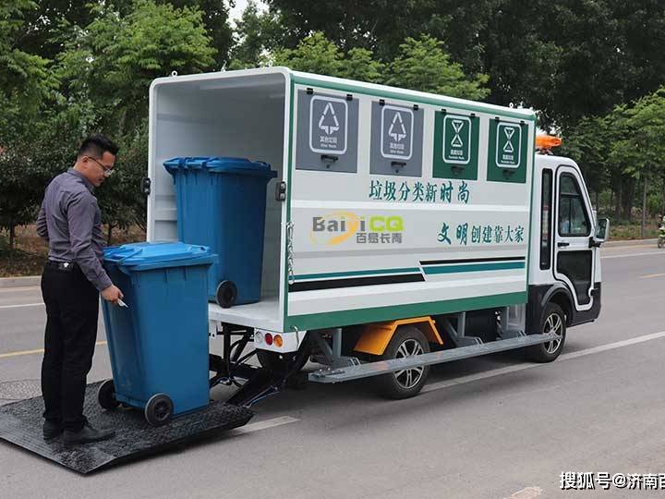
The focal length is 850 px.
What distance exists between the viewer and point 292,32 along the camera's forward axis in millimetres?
34931

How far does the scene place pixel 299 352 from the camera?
268 inches

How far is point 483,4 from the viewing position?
33964 mm

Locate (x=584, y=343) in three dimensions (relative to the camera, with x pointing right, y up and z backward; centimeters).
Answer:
(303, -113, -1031)

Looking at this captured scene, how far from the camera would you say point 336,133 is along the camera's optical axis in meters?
6.44

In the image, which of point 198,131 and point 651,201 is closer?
point 198,131

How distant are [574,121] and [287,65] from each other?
23.8 metres

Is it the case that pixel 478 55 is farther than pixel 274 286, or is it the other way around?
pixel 478 55

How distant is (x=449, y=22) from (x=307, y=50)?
37.1ft

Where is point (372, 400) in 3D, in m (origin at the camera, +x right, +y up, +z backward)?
(0.34, -1.28, -7.26)

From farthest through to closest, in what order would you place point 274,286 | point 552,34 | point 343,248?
point 552,34 > point 274,286 > point 343,248

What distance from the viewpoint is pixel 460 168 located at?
7.60 metres

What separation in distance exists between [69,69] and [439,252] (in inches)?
607

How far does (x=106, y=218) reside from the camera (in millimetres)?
17730

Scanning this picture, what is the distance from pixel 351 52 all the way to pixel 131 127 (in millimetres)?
7246

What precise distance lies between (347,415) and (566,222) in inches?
144

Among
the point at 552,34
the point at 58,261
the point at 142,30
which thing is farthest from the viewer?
the point at 552,34

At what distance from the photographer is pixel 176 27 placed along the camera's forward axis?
18.7 m

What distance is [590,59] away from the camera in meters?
40.3

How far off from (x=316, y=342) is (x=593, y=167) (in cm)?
3116

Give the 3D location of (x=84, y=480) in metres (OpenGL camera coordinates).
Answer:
(-1.48, -1.38, -5.10)

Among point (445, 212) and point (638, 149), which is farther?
point (638, 149)

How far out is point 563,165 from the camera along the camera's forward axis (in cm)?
893
